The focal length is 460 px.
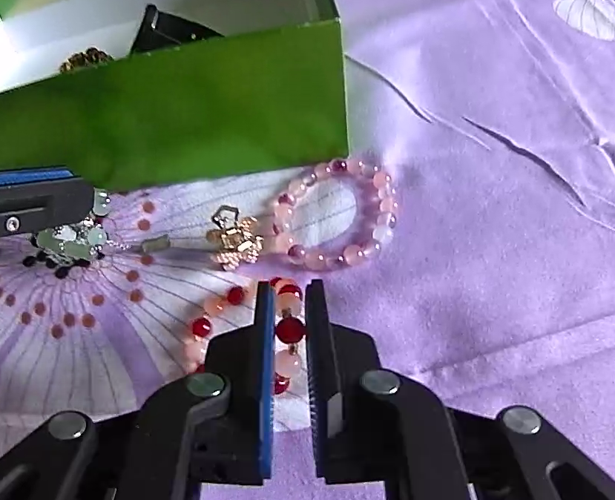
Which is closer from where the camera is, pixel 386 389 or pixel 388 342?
pixel 386 389

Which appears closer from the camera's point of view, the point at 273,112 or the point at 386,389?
the point at 386,389

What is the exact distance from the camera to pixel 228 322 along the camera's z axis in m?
0.172

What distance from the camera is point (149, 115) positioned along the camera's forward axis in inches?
6.98

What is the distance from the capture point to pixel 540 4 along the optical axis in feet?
0.956

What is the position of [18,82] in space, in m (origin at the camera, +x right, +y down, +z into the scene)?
(-0.233, -0.126, 0.296)

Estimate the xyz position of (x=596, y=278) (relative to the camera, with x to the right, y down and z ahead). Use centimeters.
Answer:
(11.9, 1.6, 16.2)

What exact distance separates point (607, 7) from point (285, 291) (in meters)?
0.360

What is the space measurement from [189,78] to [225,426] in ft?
0.451

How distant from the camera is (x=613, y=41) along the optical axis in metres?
0.257

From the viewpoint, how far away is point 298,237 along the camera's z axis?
19.1cm

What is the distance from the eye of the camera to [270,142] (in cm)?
19.9

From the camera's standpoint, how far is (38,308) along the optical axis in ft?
0.593

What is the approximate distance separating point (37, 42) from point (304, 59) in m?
0.309

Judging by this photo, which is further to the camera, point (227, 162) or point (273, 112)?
point (227, 162)

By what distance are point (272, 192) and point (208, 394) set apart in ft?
0.469

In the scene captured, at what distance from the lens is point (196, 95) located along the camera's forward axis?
0.565 feet

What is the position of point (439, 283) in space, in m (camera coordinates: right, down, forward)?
(0.051, 0.014, 0.172)

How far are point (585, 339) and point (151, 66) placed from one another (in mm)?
197

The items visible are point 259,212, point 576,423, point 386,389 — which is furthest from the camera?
point 259,212

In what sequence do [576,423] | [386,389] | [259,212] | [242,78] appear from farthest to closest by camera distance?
[259,212], [242,78], [576,423], [386,389]

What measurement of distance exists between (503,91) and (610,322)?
0.147 meters

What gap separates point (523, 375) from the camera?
0.147 m
